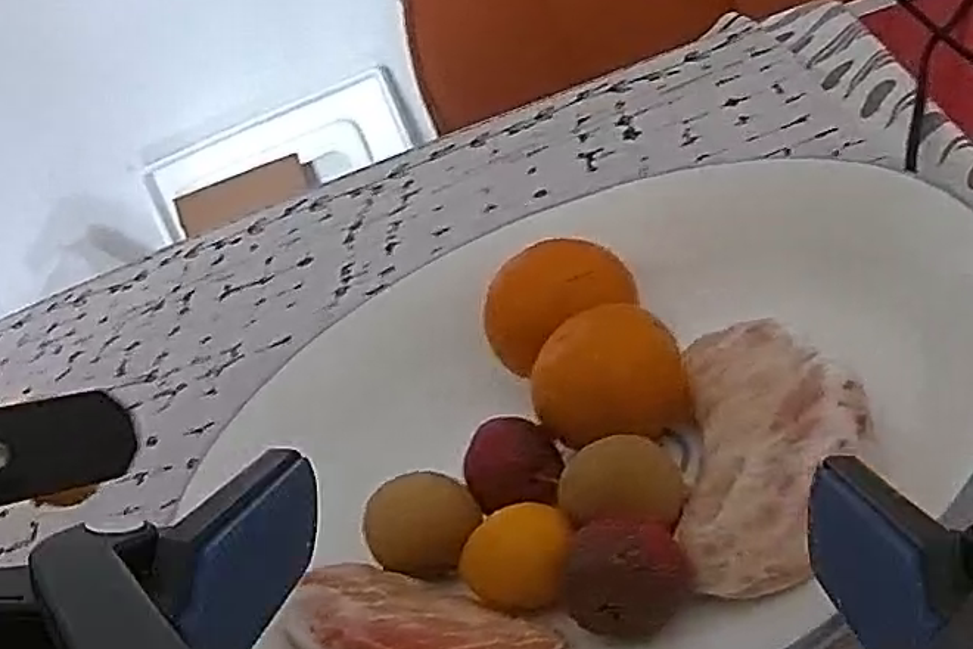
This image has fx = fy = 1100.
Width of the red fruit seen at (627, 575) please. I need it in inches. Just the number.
1.0
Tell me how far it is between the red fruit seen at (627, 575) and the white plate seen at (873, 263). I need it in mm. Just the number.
103
